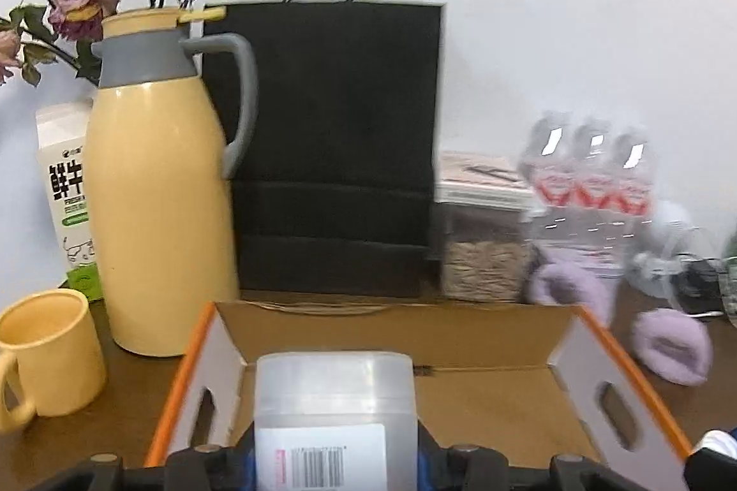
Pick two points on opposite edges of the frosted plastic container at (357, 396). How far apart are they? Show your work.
Real size ≈ 3.9 cm
Opposite edges: (257, 456), (416, 454)
Size in the image = sqrt((416 - 257)^2 + (456 - 454)^2) = 159 px
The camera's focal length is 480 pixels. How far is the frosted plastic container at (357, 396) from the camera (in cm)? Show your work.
Distance = focal length * real size / size in the image = 480 * 3.9 / 159 = 11.8 cm
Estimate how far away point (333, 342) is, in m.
0.408
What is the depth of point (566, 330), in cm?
40.9
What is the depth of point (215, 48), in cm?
33.8
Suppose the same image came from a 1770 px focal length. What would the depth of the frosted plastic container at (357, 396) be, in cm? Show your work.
Distance = focal length * real size / size in the image = 1770 * 3.9 / 159 = 43.4 cm
